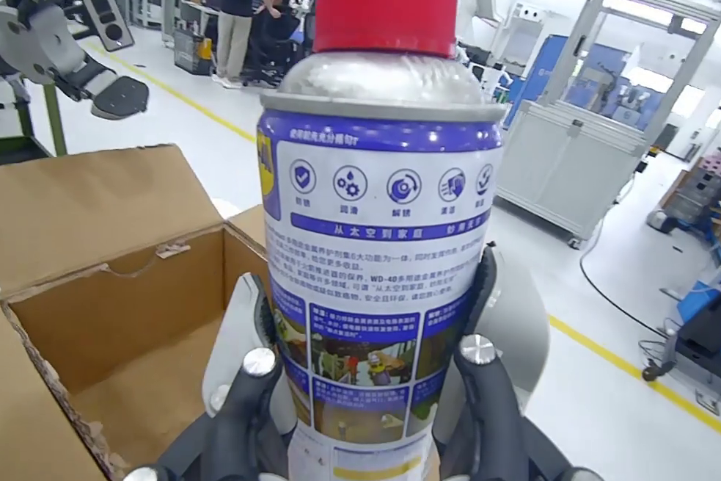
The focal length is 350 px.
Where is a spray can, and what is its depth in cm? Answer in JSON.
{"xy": [380, 142], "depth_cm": 6.5}
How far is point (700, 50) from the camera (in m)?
1.99
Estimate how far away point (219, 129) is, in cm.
281.5
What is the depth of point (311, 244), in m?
0.08
